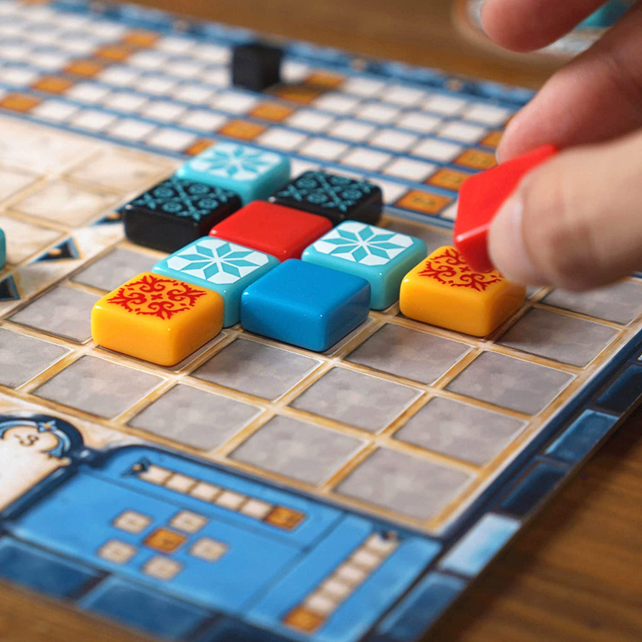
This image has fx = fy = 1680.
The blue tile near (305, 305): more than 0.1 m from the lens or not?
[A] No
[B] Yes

B

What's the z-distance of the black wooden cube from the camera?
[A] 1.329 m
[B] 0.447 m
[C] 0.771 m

B

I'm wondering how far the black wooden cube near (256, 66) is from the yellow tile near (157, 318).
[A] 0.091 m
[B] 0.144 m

B

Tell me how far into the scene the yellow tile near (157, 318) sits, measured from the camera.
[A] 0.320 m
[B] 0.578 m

A

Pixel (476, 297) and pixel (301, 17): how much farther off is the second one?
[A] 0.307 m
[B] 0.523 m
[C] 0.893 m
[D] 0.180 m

D

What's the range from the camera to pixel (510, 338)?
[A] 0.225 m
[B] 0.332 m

B

